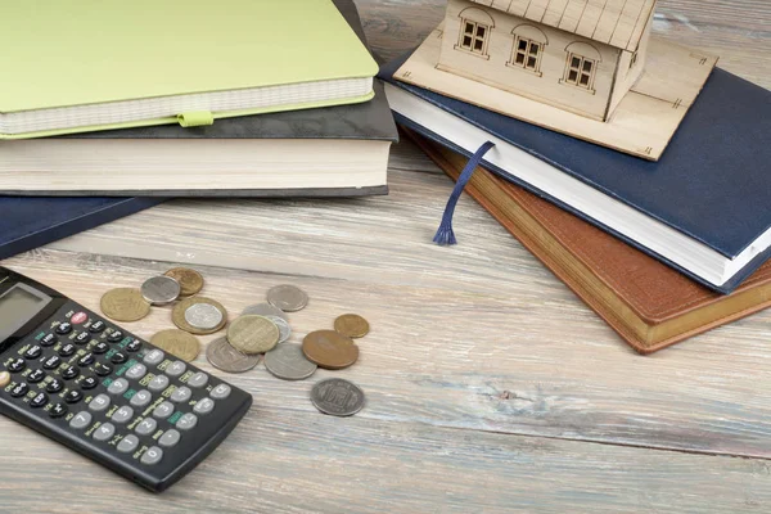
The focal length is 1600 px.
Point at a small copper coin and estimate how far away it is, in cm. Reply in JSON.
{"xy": [330, 350], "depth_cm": 70.4}
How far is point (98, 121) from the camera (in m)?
0.741
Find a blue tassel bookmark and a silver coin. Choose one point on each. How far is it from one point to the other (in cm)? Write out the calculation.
Blue tassel bookmark: at (455, 197), depth ≈ 79.1 cm
Silver coin: at (337, 397), depth ≈ 68.2 cm
Difference across the image ≈ 10.5 cm
Depth difference = 79.1 − 68.2 = 10.9 cm
Total distance = √(difference across the image² + depth difference²) = √(10.5² + 10.9²) = 15.1 cm
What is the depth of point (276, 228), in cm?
78.6
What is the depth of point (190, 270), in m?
0.745
